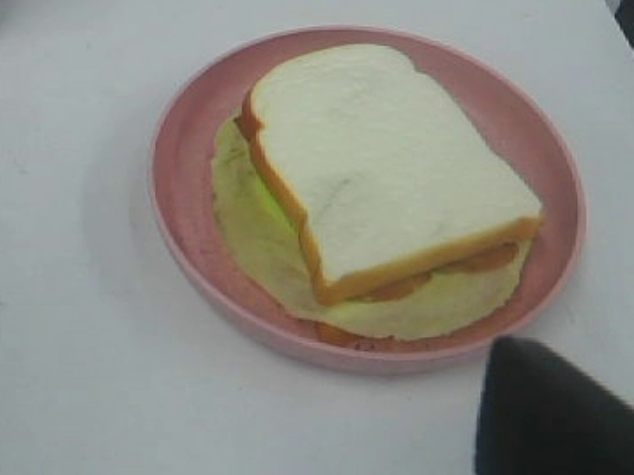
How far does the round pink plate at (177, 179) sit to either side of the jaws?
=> left: 1.9 centimetres
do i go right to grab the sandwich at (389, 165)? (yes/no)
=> yes
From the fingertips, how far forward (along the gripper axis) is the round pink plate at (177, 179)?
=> 31.7 centimetres
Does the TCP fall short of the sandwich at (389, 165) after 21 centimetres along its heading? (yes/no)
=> yes
